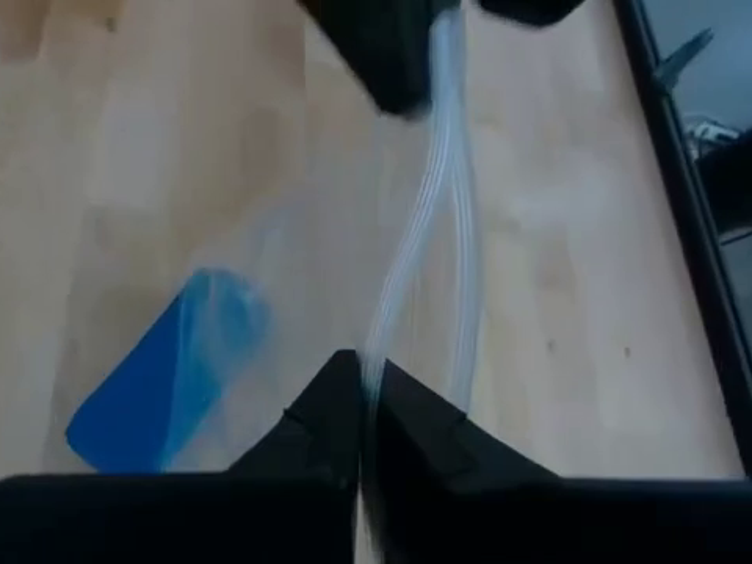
finger-to-bandage @ column 168, row 390 gap	16.1 cm
